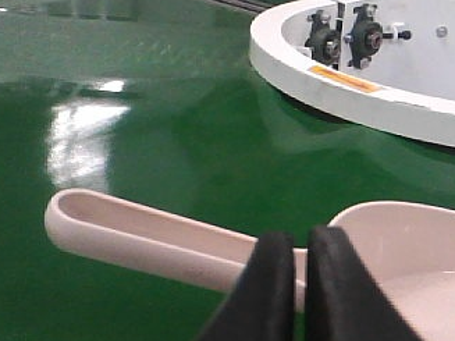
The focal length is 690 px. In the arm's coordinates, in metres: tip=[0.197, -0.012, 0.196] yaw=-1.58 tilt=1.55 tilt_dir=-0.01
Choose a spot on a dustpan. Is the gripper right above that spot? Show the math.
Dustpan: at (454, 315)
Where the gripper would land: below the image
Offset right in the image: about 0.105 m
Offset up in the image: about 0.215 m
Image right, in the arm's axes = (cos(yaw), sin(yaw)) = (cos(-1.58), sin(-1.58)) = (-0.009, -1.000)
Image up, in the arm's axes = (-sin(yaw), cos(yaw)) = (1.000, -0.009)
Move = offset right * image right + offset up * image up = 0.105 * (-0.009, -1.000) + 0.215 * (1.000, -0.009) = (0.214, -0.107) m
Goal = tip + move = (0.197, -0.012) + (0.214, -0.107) = (0.411, -0.119) m
Length of the move = sqrt(0.214^2 + (-0.107)^2) = 0.239 m
Lined up (within 0.02 m)? 0.239 >= 0.02, so no
